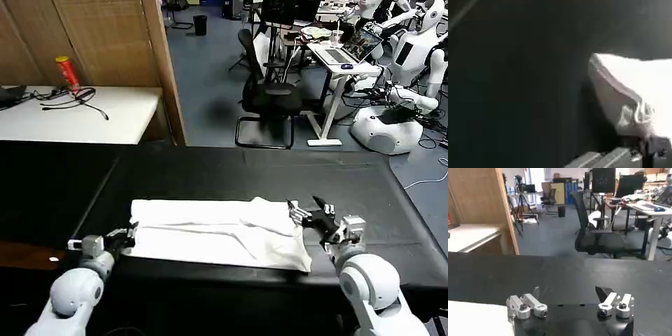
> Quick one: the surface at <465, 115> or the surface at <529, 164>, which is farther out from the camera?
the surface at <465, 115>
> Need depth of the surface at <517, 15> from the camera.
approximately 38.3 cm
> hey which is further back, the surface at <590, 141> or the surface at <523, 97>
the surface at <523, 97>
